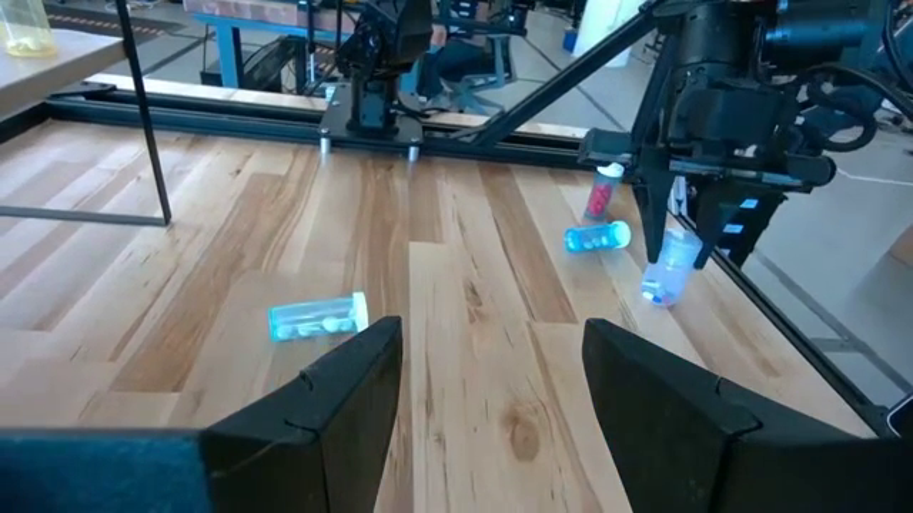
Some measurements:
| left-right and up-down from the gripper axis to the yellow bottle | 25 cm to the left, 9 cm up |
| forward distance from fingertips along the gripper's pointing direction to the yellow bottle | 19 cm |
